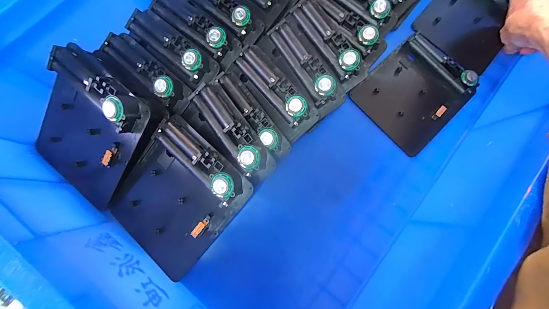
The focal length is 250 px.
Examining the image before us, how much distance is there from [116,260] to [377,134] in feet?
0.981

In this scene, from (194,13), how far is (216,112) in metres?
0.116

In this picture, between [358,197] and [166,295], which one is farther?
[358,197]

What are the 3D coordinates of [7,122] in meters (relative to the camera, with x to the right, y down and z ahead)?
(-0.254, -0.031, 0.235)

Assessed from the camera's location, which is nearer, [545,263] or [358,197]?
[545,263]

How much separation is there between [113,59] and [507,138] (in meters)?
0.398

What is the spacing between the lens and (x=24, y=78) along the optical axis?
0.731ft

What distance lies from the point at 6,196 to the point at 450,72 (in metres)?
0.458

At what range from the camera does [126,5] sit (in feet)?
0.822

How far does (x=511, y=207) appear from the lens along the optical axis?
17.9 cm

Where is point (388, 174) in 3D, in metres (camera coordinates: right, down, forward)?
(0.135, 0.024, 0.293)

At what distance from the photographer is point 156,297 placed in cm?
21.0

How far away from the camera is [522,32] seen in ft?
0.788

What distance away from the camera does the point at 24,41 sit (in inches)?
7.99

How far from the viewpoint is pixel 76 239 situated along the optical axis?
199mm

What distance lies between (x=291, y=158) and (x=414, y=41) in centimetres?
21.8

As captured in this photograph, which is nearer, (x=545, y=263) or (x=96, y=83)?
(x=545, y=263)

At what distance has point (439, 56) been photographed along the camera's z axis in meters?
0.311

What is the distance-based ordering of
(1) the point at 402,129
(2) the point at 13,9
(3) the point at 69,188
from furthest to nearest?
(1) the point at 402,129, (3) the point at 69,188, (2) the point at 13,9

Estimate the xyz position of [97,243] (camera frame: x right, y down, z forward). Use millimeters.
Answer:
(-151, 76, 211)

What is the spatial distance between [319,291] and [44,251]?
0.237 metres

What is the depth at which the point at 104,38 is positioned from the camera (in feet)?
0.828

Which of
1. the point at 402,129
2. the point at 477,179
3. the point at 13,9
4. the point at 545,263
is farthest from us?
the point at 402,129
